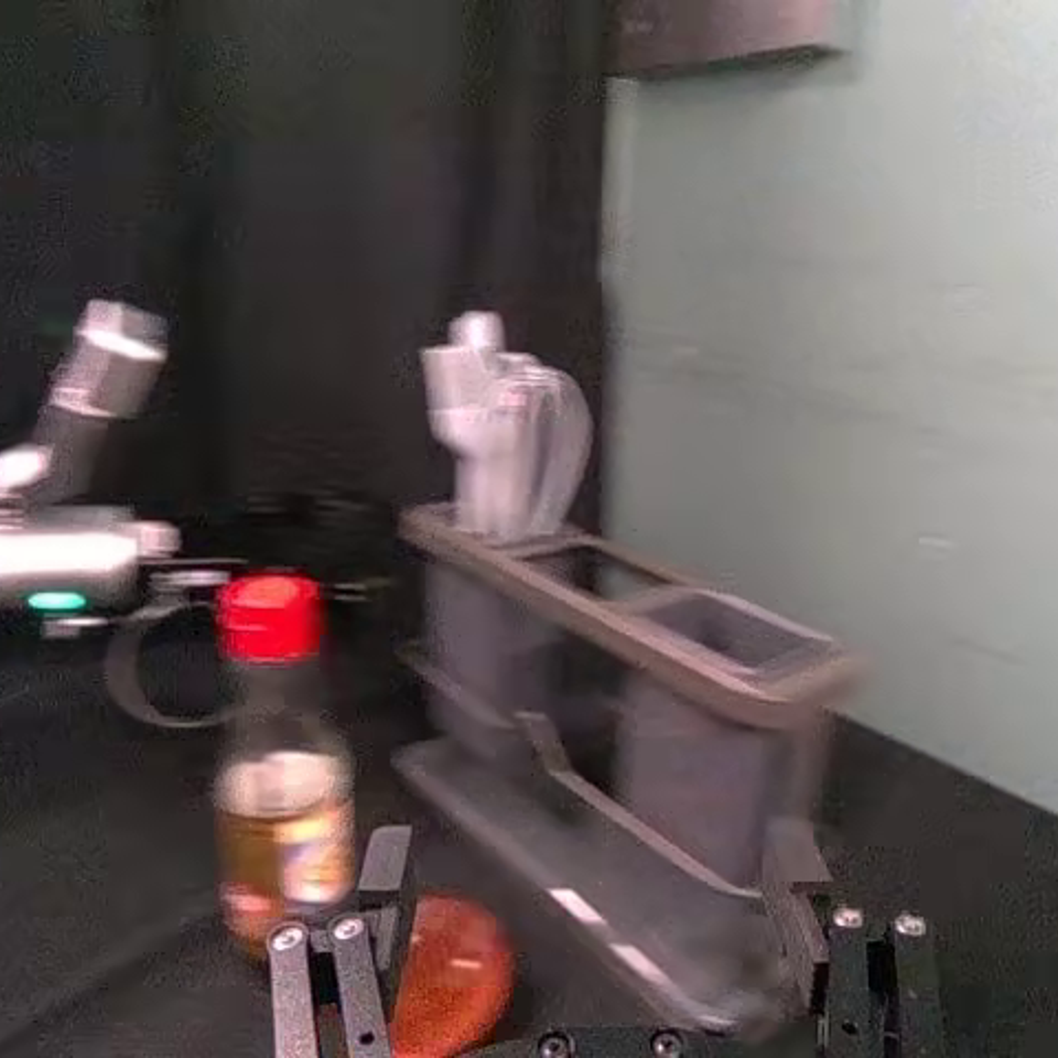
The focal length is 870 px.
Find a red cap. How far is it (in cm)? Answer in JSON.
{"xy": [270, 616], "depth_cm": 31.1}
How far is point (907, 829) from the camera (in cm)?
48.5
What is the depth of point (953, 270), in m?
0.77
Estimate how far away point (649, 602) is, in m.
0.35
